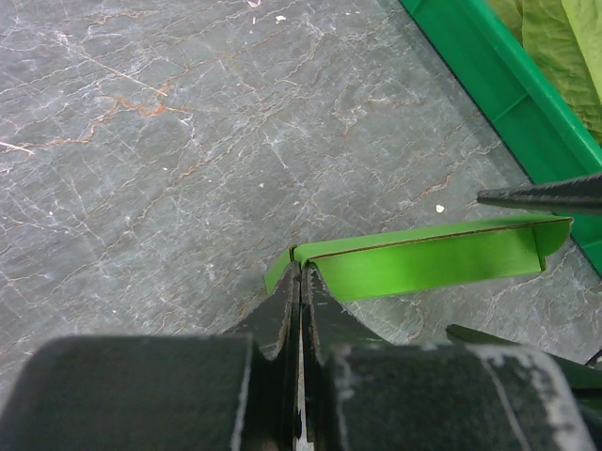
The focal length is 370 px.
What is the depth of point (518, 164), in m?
0.317
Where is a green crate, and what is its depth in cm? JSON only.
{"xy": [540, 129], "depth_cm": 28.2}
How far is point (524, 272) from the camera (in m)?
0.180
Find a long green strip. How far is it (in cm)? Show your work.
Pixel: (463, 253)
Endpoints: (415, 229), (423, 288)
Apparent size = sqrt((423 - 415)^2 + (288 - 229)^2) = 60 px
True size: about 2.8 cm
Depth = focal length * true size / apparent size = 370 * 2.8 / 60 = 17.3 cm
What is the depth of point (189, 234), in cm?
22.7
